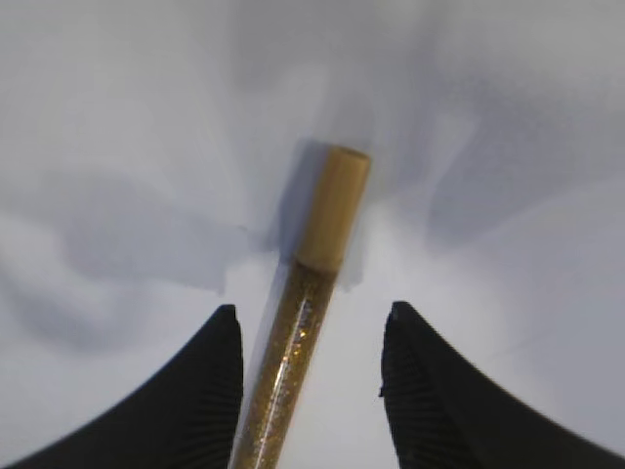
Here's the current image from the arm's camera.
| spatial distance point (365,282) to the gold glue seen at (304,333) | 2.5 centimetres |
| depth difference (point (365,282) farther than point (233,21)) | 2.5 centimetres |
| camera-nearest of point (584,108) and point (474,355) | Point (584,108) |
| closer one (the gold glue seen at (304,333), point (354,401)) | The gold glue seen at (304,333) |
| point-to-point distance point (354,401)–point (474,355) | 4.3 centimetres |
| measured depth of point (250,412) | 15.8 centimetres |
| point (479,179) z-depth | 13.8 centimetres |
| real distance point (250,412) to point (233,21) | 12.0 centimetres |
